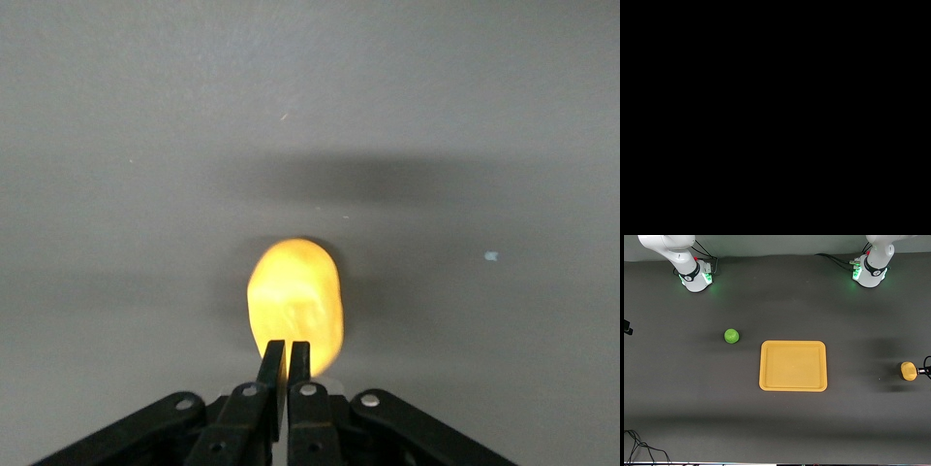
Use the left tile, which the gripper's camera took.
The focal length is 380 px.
1. In this wrist-cam shot, should you move up or down to point straight at the potato at (x=295, y=303)?
up
2. In the direction the gripper is pointing, how far off is the potato at (x=295, y=303) in centimeters?
4.4 centimeters
3. For the potato at (x=295, y=303), what's the left/right correction for the gripper in centimeters?
right 0.1 centimeters
